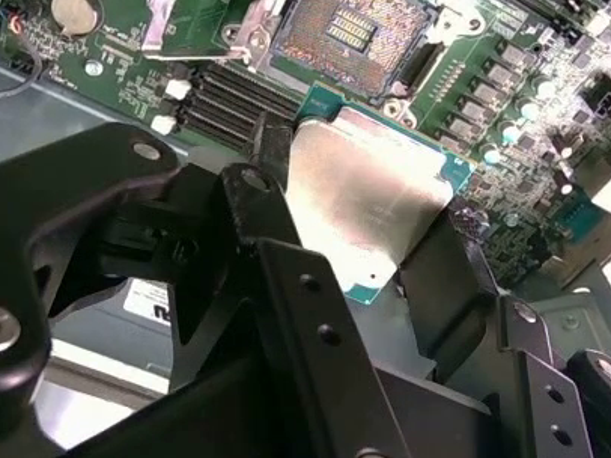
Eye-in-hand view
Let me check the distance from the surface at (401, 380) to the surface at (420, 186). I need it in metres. 0.065 m.
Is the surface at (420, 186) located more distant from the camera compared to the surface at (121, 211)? Yes.
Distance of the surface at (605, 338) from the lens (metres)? 0.267 m.
